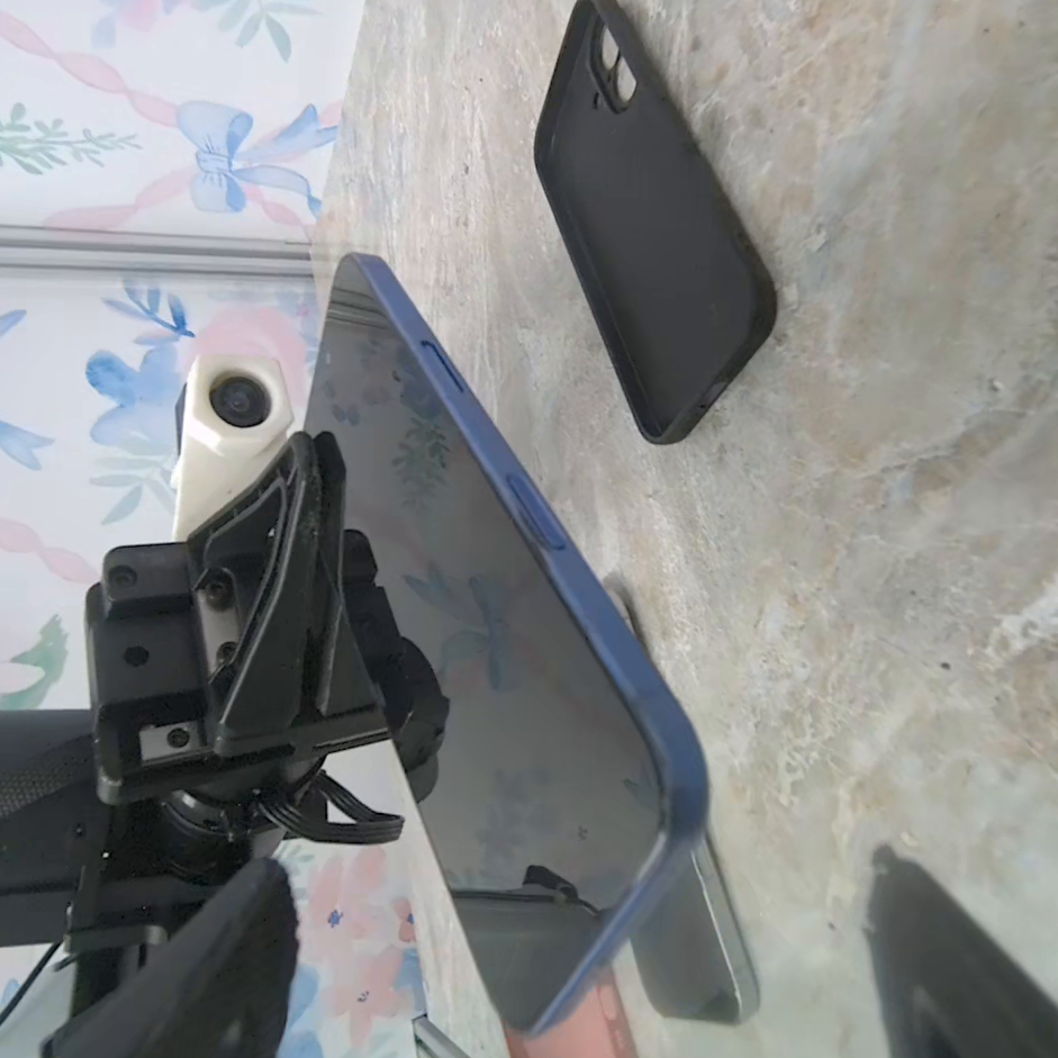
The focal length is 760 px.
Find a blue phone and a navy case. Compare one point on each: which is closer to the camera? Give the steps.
Blue phone: pixel (567, 796), depth ≈ 11.8 cm
Navy case: pixel (665, 726), depth ≈ 9.8 cm
Compare the depths: 9.8 < 11.8
Answer: navy case
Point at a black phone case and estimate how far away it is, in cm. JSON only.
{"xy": [672, 277], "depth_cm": 26.3}
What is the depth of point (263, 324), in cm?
83.9
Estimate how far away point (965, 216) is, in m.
0.169
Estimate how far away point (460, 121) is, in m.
0.426
